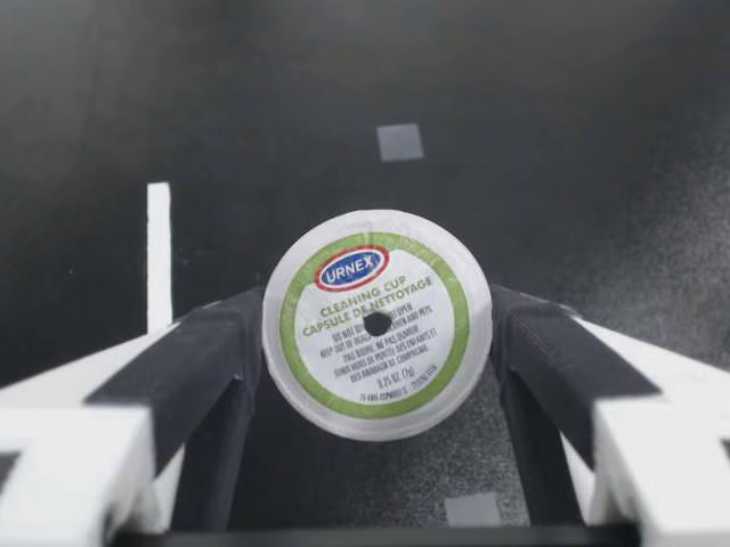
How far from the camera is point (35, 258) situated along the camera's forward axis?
281 millimetres

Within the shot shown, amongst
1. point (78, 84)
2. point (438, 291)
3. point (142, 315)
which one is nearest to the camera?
point (438, 291)

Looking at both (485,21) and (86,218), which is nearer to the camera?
(86,218)

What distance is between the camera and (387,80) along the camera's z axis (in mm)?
325

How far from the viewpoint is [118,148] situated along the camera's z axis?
303mm

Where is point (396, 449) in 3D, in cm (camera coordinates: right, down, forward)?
(0.3, 6.4, 25.9)

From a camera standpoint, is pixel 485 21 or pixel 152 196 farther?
pixel 485 21

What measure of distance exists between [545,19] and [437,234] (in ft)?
0.844

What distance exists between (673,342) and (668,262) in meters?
0.034

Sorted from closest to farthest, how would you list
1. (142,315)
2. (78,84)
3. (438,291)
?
(438,291)
(142,315)
(78,84)

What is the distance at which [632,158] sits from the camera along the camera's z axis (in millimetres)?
313

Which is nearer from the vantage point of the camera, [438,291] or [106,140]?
[438,291]

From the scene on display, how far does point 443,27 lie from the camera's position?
1.115ft

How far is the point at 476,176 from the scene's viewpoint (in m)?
0.306

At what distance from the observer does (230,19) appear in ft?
1.102

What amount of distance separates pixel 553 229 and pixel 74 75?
217mm

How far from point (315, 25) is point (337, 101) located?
4.5cm

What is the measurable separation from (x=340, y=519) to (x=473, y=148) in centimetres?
16.0

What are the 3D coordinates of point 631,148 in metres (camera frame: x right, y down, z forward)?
(0.105, -0.053, 0.315)

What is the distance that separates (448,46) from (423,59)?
0.048 feet

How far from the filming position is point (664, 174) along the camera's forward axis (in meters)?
0.310

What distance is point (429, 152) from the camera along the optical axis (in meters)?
0.310

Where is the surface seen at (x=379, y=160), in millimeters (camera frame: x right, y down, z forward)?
(-4, -46, 307)
